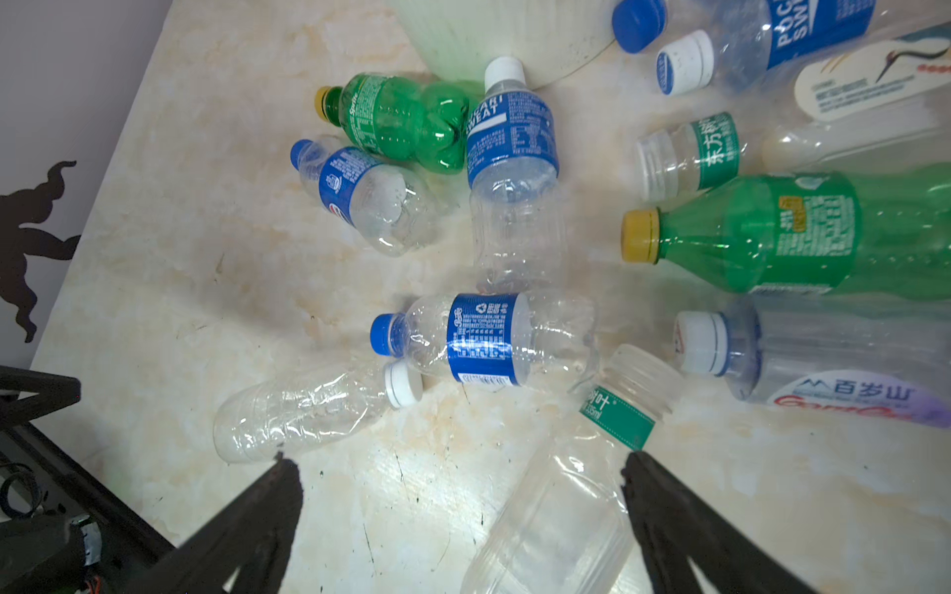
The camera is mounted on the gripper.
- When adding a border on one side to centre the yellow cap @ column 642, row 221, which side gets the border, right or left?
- right
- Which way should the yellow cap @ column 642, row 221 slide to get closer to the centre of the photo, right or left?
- left
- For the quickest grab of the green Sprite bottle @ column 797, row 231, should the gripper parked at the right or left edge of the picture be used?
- right
